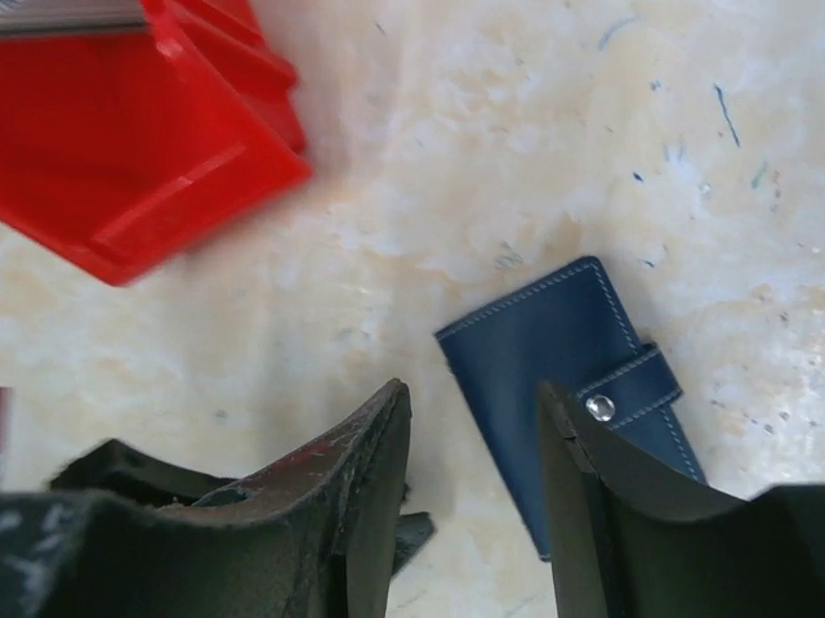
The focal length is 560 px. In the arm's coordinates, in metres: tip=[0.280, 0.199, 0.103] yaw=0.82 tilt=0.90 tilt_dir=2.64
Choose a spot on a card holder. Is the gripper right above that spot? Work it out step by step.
Card holder: at (554, 334)
Where the gripper would land: (532, 363)
Gap right in the image ≈ 0.008 m
Gap up in the image ≈ 0.012 m
Image right, in the arm's axes = (cos(yaw), sin(yaw)) = (cos(0.82), sin(0.82)) = (0.682, 0.731)
Image up, in the arm's axes = (-sin(yaw), cos(yaw)) = (-0.731, 0.682)
Move = gap right × image right + gap up × image up = 0.008 × (0.682, 0.731) + 0.012 × (-0.731, 0.682) = (-0.003, 0.014) m
New position = tip + move = (0.280, 0.199) + (-0.003, 0.014) = (0.277, 0.213) m
Length of the move = √((-0.003)² + 0.014²) = 0.014 m
Lined up (within 0.02 m)? 0.014 < 0.02, so yes
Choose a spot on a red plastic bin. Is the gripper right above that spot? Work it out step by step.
Red plastic bin: at (125, 138)
Where the gripper would land: (532, 363)
Gap right in the image ≈ -0.213 m
Gap up in the image ≈ 0.106 m
Image right, in the arm's axes = (cos(yaw), sin(yaw)) = (cos(0.82), sin(0.82)) = (0.682, 0.731)
Image up, in the arm's axes = (-sin(yaw), cos(yaw)) = (-0.731, 0.682)
Move = gap right × image right + gap up × image up = -0.213 × (0.682, 0.731) + 0.106 × (-0.731, 0.682) = (-0.223, -0.083) m
New position = tip + move = (0.280, 0.199) + (-0.223, -0.083) = (0.057, 0.116) m
Length of the move = √((-0.223)² + (-0.083)²) = 0.238 m
Lined up (within 0.02 m)? 0.238 ≥ 0.02, so no
